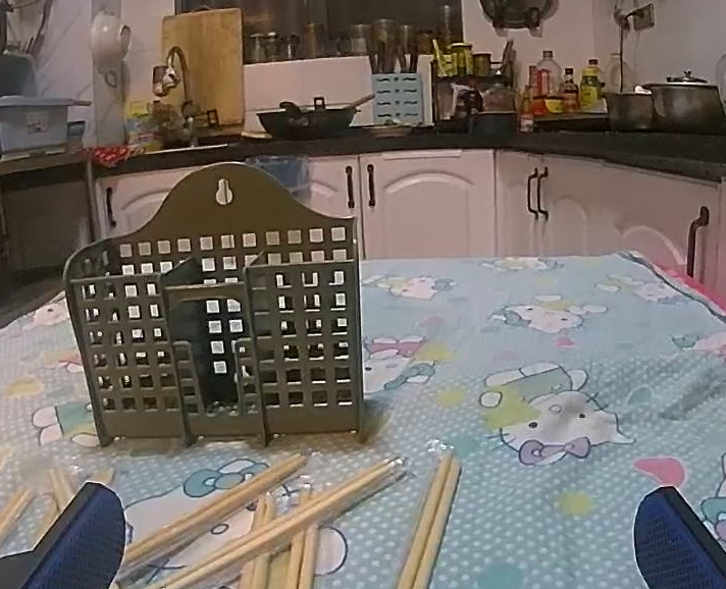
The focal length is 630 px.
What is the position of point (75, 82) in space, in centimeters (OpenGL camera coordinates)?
(-104.5, 77.9, -201.9)

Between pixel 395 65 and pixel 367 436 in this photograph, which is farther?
pixel 395 65

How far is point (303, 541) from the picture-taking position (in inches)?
10.55

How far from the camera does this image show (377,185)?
1.893 meters

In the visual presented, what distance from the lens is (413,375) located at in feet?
1.463

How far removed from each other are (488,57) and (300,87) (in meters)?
0.745

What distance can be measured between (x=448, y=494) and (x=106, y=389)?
8.67 inches

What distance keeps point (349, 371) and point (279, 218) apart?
11.6 cm

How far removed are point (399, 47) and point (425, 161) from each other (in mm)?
743

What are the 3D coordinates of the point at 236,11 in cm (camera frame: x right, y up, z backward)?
(-50.5, 112.1, -226.8)

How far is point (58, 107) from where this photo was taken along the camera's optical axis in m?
1.700

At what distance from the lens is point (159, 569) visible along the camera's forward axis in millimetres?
250

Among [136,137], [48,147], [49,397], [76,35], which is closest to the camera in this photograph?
[49,397]

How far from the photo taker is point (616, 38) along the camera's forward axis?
6.758 ft

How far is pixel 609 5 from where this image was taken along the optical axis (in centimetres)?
207.5

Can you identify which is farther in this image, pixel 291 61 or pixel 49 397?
pixel 291 61

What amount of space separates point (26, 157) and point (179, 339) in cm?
151.0

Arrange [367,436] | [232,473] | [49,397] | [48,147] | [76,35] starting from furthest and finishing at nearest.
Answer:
[76,35] → [48,147] → [49,397] → [367,436] → [232,473]

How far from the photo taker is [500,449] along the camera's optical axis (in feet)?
1.129

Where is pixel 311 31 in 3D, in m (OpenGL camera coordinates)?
(-0.211, 1.062, -2.363)

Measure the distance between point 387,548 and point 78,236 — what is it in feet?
6.217

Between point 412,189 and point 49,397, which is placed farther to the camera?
point 412,189

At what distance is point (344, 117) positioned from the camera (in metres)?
1.964
